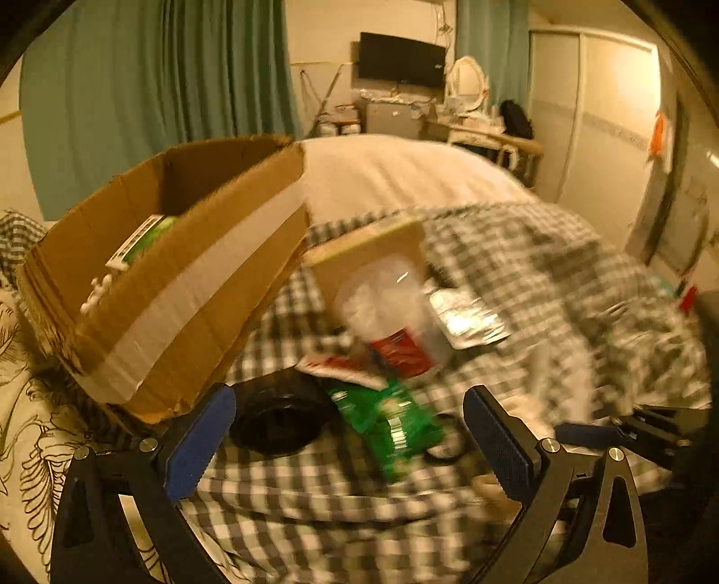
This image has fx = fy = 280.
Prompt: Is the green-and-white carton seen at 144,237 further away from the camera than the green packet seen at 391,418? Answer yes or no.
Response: yes

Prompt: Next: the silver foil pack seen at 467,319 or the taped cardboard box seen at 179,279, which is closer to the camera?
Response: The taped cardboard box is in front.

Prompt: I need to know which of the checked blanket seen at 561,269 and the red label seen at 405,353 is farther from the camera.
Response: The checked blanket, by depth.

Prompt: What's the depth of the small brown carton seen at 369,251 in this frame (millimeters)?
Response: I'd estimate 226 millimeters.

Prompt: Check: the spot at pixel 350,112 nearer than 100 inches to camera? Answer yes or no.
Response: yes

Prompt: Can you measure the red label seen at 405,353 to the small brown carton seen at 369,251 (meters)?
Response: About 0.089 meters.

